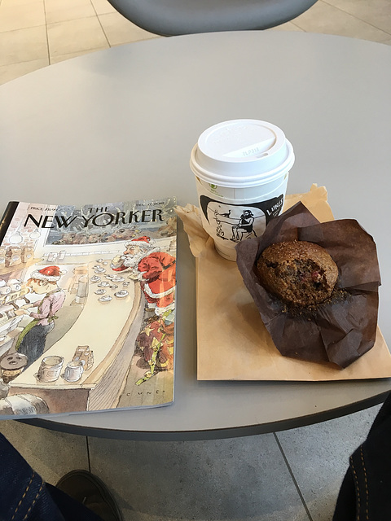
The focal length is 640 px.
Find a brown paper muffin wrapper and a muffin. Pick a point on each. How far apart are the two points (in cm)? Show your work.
Brown paper muffin wrapper: at (331, 317), depth ≈ 57.9 cm
Muffin: at (297, 273), depth ≈ 59.2 cm
Offset in the image plane ≈ 4.9 cm
Depth offset = 59.2 − 57.9 = 1.3 cm
Distance = √(offset in the image plane² + depth offset²) = √(4.9² + 1.3²) = 5.1 cm
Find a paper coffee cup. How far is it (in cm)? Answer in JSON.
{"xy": [240, 180], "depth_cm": 59.2}
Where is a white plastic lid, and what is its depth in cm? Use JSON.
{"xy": [242, 154], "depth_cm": 59.9}
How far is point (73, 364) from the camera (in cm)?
59.4
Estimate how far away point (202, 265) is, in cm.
66.8
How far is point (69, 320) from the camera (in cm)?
63.2
